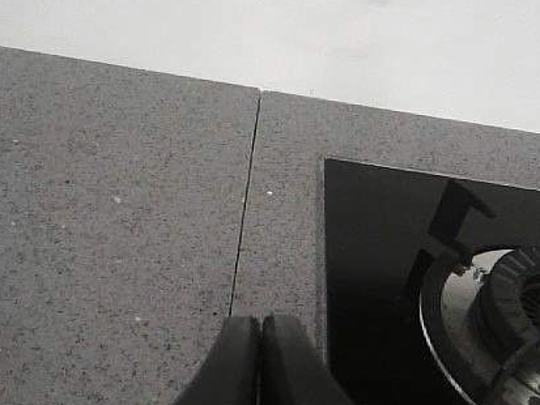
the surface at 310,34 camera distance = 57.1 centimeters
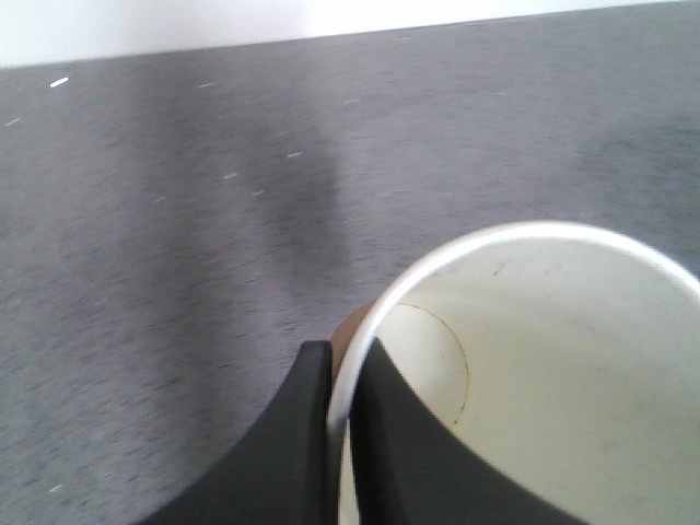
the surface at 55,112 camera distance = 41.7 centimeters
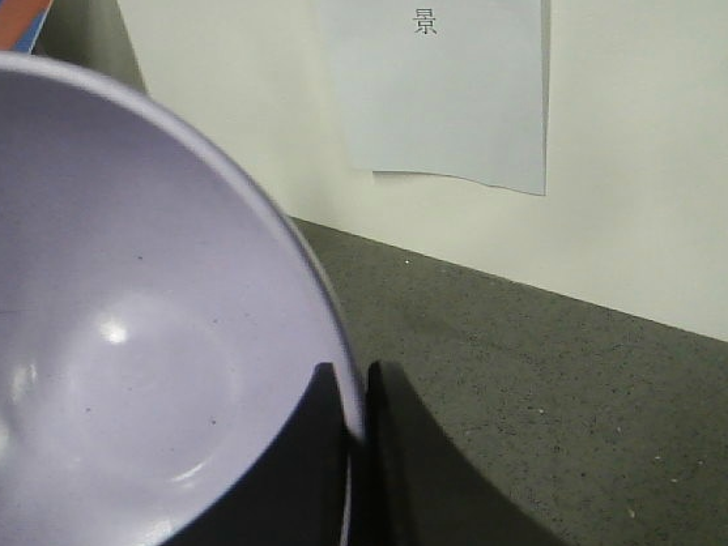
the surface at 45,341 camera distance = 16.0 centimeters
